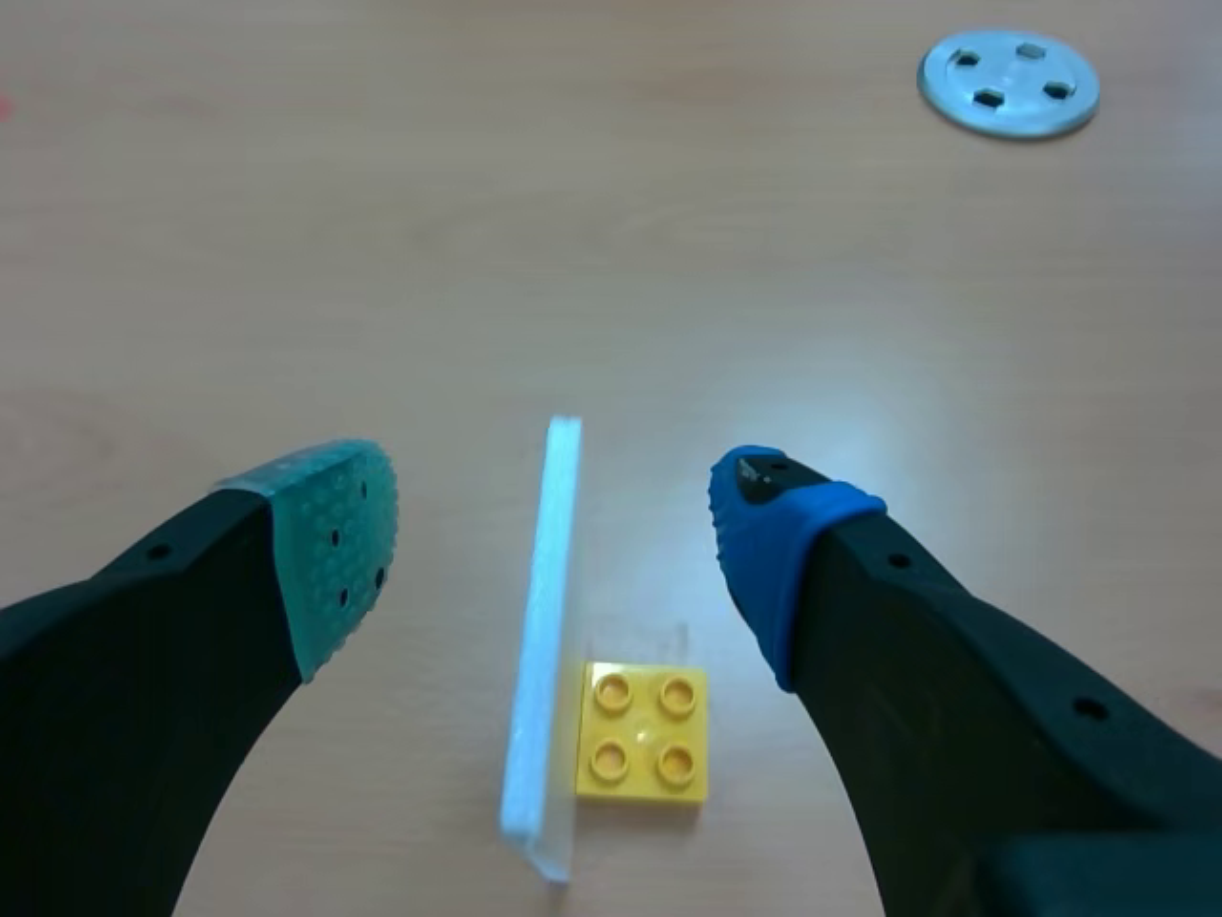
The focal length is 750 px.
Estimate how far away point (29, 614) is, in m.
0.075
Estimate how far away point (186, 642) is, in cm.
8.9
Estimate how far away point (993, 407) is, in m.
0.259
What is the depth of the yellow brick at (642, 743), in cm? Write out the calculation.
Actual size ≈ 3.1 cm
Edge pixels: (640, 801), (646, 666)
Size in pixels = √((646 − 640)² + (801 − 666)²) = 135 px
Depth = focal length × actual size / size in pixels = 750 × 3.1 / 135 = 17.2 cm
